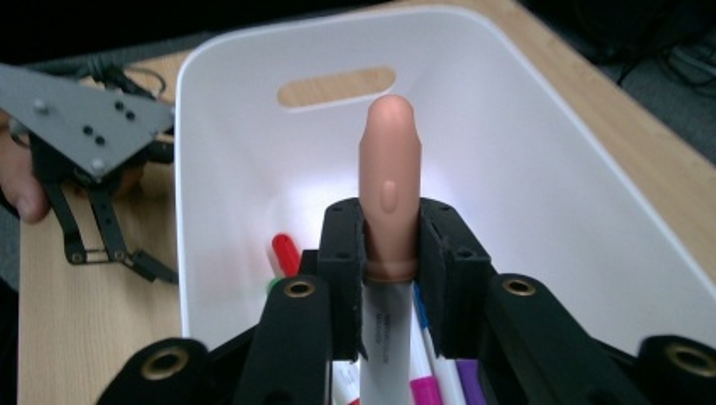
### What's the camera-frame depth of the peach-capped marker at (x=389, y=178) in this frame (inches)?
3.7 inches.

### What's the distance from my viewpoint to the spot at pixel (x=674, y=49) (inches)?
58.2 inches.

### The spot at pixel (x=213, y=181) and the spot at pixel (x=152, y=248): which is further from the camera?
The spot at pixel (x=152, y=248).

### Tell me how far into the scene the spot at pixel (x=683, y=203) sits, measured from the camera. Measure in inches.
13.1 inches.

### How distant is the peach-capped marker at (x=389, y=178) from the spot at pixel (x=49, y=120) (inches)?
7.2 inches.

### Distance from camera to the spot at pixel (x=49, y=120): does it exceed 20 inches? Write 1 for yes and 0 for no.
0

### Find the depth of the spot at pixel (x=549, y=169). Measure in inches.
7.8 inches.

